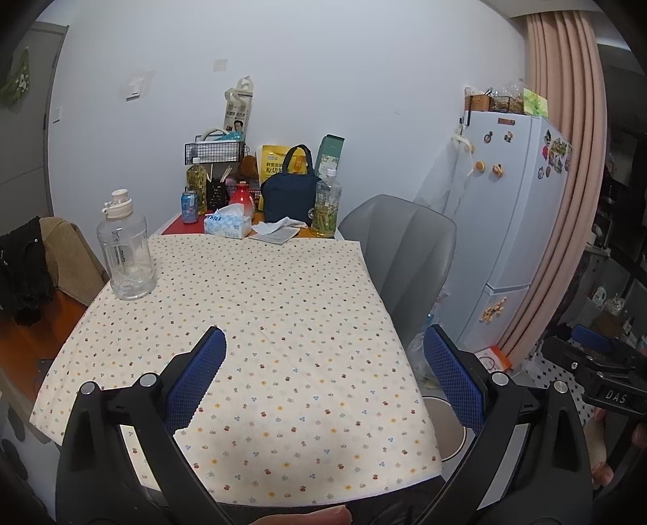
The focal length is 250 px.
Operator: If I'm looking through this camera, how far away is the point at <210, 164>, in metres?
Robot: 0.948
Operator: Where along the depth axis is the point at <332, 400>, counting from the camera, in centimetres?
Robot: 32.4
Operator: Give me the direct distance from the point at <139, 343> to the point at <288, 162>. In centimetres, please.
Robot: 82.2
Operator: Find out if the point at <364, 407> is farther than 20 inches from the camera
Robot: no
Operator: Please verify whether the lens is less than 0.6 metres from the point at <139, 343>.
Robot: yes
